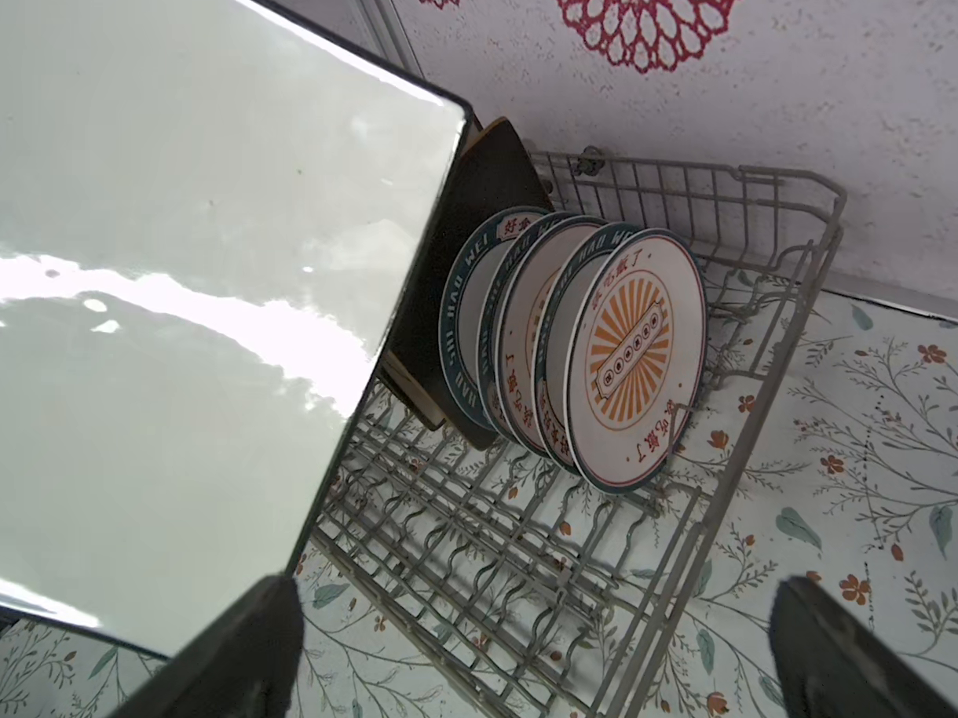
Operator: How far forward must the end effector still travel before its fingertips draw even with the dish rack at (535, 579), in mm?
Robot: 206 millimetres.
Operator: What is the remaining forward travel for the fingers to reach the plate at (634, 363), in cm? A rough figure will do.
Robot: 27 centimetres.
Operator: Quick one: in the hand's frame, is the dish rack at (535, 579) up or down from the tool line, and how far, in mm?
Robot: Down: 263 millimetres.
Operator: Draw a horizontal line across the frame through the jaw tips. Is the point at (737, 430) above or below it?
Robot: Above.
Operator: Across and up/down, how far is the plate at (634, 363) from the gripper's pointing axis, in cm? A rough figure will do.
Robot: Right: 8 centimetres and down: 12 centimetres.
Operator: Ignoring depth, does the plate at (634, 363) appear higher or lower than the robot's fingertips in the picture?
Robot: Higher.
